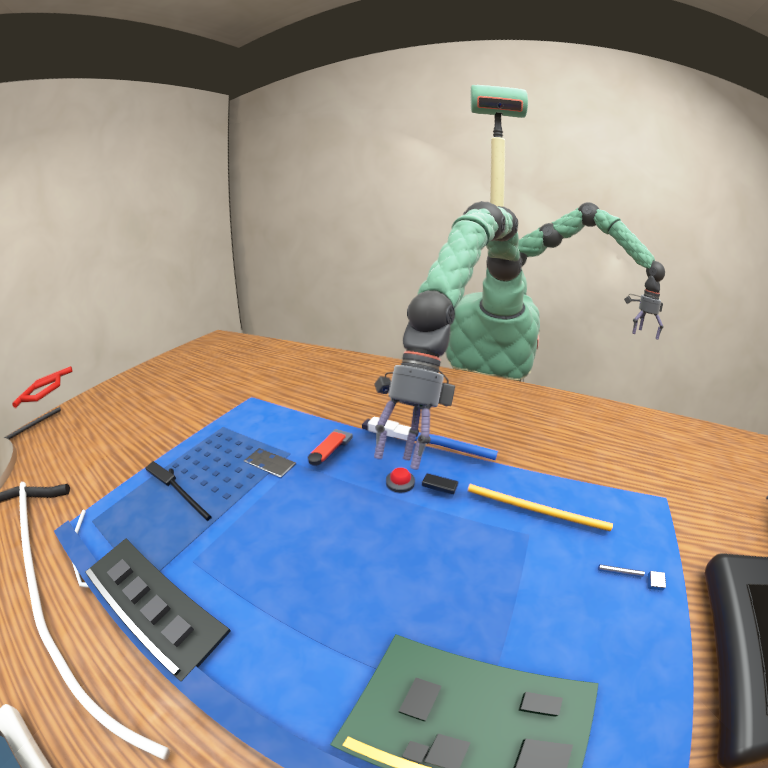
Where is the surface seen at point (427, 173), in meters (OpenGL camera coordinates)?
(0.262, 1.269, -1.842)

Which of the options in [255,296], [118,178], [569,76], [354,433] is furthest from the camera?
[255,296]

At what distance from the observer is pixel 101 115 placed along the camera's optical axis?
119.4 centimetres

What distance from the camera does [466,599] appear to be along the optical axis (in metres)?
0.39

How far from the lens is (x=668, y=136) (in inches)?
43.96

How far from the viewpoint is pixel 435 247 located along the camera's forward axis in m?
2.03

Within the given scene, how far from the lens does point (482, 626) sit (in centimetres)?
35.3

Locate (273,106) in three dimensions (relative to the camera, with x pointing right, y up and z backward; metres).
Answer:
(-0.846, 2.124, -2.001)

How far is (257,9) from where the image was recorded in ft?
4.49

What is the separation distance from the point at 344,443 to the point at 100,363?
2.06 meters

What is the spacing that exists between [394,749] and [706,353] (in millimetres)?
2394

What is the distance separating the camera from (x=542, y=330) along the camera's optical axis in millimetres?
1948

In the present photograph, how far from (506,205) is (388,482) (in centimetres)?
178.8

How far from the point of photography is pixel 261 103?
2021 mm

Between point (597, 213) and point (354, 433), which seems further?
point (597, 213)

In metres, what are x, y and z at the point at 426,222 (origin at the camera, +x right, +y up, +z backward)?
(0.260, 0.989, -1.982)

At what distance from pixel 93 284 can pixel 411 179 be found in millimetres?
2095

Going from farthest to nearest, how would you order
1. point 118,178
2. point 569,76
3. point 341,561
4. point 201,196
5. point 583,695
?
point 201,196 → point 118,178 → point 569,76 → point 341,561 → point 583,695

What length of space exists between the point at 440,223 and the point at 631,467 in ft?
5.81

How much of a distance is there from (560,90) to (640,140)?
0.52m

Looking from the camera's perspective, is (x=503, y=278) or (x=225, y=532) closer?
(x=225, y=532)

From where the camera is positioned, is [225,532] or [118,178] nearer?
[225,532]

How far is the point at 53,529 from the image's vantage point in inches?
16.59
